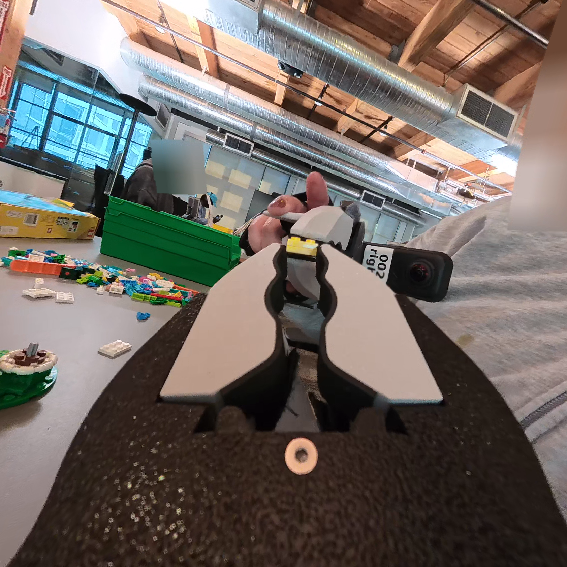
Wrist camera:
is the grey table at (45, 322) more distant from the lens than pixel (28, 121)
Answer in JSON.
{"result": false}
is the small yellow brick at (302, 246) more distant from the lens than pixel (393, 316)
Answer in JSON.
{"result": true}
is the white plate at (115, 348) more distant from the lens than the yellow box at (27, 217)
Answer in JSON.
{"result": false}
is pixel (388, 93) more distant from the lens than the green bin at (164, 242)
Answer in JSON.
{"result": true}
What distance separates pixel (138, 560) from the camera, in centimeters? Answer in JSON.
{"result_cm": 4.2}
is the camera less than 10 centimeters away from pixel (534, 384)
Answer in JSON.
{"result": false}
